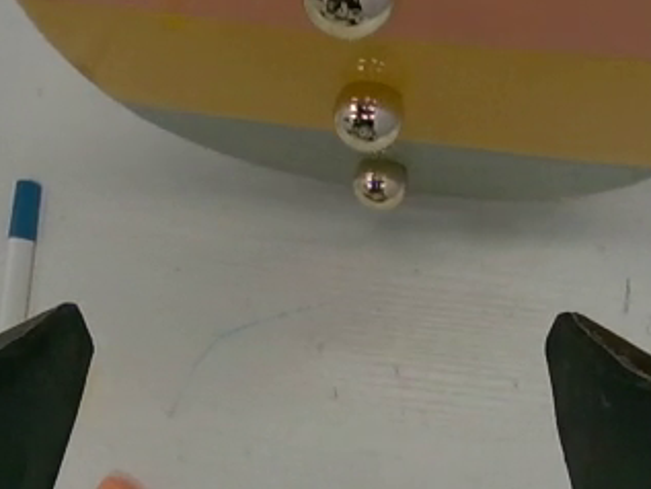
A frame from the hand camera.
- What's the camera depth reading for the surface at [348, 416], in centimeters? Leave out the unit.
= 37.1
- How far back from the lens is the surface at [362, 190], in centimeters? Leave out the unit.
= 33.0
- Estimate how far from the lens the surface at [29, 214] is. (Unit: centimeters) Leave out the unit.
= 41.0
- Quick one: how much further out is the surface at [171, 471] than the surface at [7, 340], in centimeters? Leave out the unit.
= 25.2
